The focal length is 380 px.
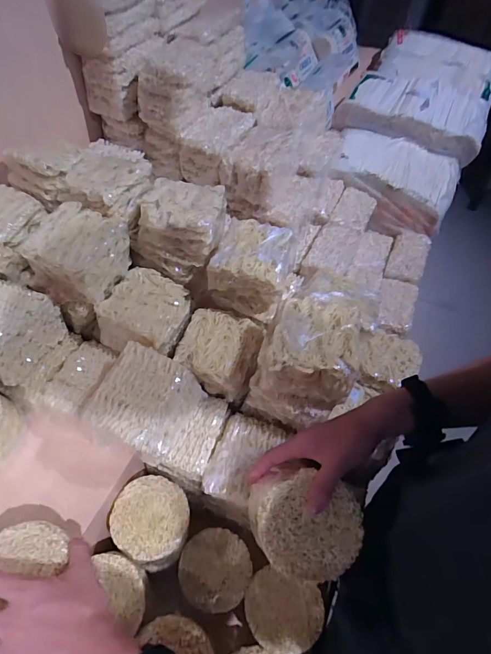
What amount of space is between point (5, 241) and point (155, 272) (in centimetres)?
21.9

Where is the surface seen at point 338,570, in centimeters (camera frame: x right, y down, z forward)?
(10.1, 26.7, 41.5)

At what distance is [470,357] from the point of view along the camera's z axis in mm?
2043

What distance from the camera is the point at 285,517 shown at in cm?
41.7

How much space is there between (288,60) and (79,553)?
127.0cm

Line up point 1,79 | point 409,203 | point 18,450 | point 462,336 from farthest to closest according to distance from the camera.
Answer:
point 462,336, point 409,203, point 1,79, point 18,450

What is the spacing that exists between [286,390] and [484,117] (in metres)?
1.130

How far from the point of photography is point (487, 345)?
2.057 metres

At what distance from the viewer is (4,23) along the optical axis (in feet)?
2.003

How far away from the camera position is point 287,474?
17.60 inches

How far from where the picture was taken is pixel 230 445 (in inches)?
21.83

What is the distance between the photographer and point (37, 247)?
1.711 ft

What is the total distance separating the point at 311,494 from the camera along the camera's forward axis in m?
0.413

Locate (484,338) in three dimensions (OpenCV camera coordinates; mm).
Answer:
(1256, 68, 2084)

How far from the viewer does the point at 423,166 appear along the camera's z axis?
3.516 ft

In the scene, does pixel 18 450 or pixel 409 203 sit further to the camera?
pixel 409 203

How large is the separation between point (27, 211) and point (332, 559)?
2.040ft

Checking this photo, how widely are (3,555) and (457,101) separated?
1507 mm

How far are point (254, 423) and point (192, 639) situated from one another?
0.949ft

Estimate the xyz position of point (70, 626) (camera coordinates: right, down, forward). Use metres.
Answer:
(-0.164, 0.282, 0.342)

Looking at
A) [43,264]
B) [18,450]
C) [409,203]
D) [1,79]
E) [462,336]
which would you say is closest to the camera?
[43,264]

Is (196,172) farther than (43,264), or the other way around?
(196,172)

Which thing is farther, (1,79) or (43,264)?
(1,79)
